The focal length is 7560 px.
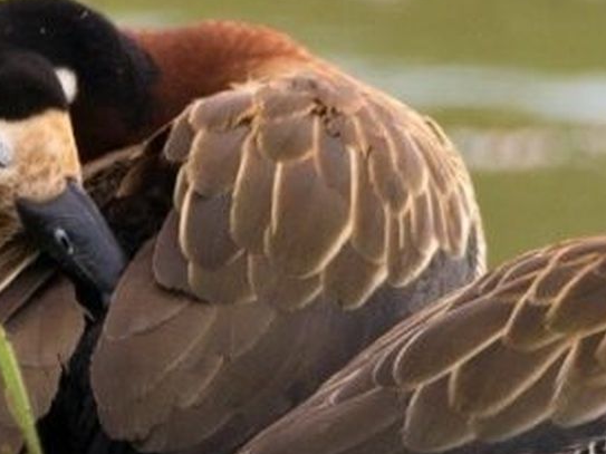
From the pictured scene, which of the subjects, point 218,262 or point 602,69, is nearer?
point 218,262

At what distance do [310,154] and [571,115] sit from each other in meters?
12.4

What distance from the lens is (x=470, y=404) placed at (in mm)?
10825

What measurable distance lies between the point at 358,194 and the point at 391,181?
0.64 feet

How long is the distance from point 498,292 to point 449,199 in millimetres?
1712

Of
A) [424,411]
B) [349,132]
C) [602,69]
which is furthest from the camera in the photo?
[602,69]

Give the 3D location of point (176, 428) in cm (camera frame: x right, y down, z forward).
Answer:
(-19, 30, 1136)

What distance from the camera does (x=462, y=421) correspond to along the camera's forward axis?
35.4 ft

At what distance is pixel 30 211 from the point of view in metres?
12.2

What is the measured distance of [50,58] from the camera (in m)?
13.2

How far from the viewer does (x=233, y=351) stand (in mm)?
11624

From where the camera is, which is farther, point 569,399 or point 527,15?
point 527,15

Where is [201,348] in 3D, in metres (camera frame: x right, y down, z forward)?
(-0.16, 0.19, 11.58)

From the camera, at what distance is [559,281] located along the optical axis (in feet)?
37.3

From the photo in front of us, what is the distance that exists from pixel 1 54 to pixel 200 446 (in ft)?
4.68

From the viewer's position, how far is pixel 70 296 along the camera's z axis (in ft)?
39.9

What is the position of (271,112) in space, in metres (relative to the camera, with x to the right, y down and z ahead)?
(-0.05, -0.19, 12.83)

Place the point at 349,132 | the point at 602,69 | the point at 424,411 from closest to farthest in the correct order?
the point at 424,411, the point at 349,132, the point at 602,69

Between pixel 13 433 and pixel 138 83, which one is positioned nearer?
pixel 13 433

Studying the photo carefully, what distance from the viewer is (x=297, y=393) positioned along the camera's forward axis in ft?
38.2

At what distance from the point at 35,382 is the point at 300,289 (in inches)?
20.5

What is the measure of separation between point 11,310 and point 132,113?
5.09ft

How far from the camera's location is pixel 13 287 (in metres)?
12.3
